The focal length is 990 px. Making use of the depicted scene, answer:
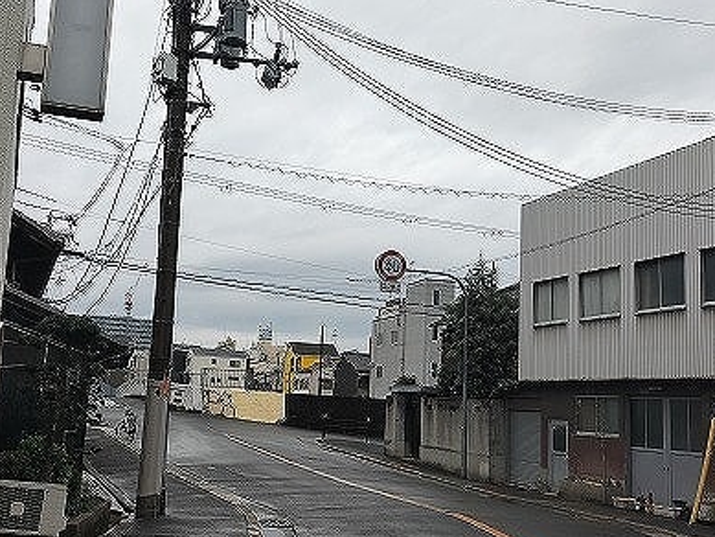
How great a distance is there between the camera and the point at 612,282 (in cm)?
2565

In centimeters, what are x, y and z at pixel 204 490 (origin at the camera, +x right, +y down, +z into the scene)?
(-342, 496, 2215)

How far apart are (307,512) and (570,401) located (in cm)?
1101

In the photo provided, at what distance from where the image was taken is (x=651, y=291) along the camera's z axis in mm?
24153

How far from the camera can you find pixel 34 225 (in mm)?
18301

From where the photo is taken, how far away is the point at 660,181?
23.8 meters

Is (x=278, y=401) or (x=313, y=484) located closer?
(x=313, y=484)

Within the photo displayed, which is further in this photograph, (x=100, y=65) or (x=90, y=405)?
(x=90, y=405)

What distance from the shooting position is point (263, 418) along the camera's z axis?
73.6 metres

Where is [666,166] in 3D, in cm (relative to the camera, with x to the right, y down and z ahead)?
(724, -240, 2356)

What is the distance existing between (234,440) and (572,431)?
18.7 meters

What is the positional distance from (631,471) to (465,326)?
9090mm

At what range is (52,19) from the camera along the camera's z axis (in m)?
9.38

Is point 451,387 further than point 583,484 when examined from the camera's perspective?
Yes

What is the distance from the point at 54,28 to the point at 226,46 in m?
8.87

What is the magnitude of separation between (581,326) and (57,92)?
1964cm

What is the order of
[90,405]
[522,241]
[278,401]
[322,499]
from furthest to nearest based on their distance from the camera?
[278,401], [522,241], [322,499], [90,405]

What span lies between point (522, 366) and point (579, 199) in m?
5.41

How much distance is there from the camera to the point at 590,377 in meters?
25.9

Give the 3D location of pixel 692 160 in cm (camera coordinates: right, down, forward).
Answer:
(754, -243, 2270)

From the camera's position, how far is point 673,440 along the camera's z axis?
76.7 ft

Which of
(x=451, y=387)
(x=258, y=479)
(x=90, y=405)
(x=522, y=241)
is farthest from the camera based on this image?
(x=451, y=387)

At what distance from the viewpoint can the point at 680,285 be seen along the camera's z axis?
76.0 ft
